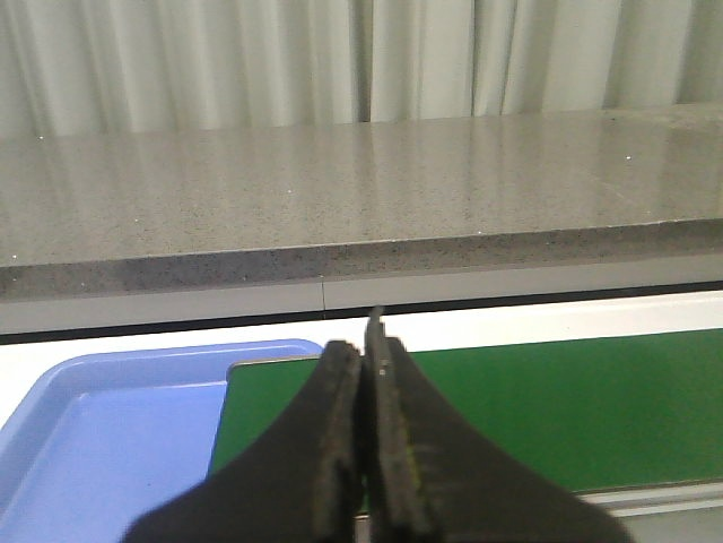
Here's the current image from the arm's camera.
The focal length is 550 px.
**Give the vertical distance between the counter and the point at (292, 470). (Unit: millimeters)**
188 mm

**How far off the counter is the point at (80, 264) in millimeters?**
0 mm

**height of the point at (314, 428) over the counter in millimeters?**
185 mm

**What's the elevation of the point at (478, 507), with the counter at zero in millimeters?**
189 mm

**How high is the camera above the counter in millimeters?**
242 mm

